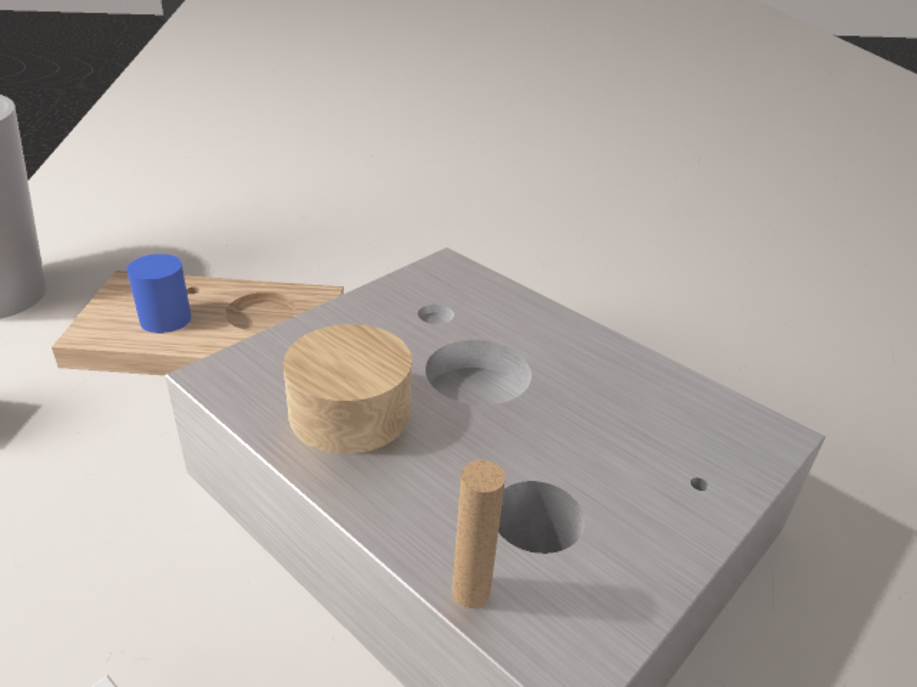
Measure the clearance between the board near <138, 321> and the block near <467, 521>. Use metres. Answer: 0.009
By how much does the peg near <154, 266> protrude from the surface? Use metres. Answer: 0.033
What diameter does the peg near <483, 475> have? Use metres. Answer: 0.012
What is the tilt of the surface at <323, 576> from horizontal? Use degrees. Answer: 90
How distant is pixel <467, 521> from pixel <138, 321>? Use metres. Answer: 0.277
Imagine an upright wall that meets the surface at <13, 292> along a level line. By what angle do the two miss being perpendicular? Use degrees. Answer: 84
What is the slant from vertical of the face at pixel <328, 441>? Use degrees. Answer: 0
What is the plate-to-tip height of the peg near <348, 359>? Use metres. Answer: 0.025
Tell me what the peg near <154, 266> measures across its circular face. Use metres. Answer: 0.027
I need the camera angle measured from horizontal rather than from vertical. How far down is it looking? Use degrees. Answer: 36
